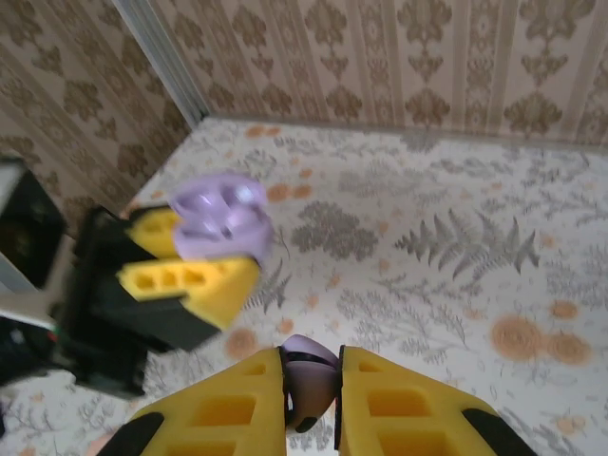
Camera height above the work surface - 15.2 inches
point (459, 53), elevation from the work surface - 4.3 inches
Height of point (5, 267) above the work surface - 11.7 inches
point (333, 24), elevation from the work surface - 6.1 inches
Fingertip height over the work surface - 11.6 inches
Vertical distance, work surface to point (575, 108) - 1.4 inches
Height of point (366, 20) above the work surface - 6.3 inches
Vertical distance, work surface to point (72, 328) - 10.2 inches
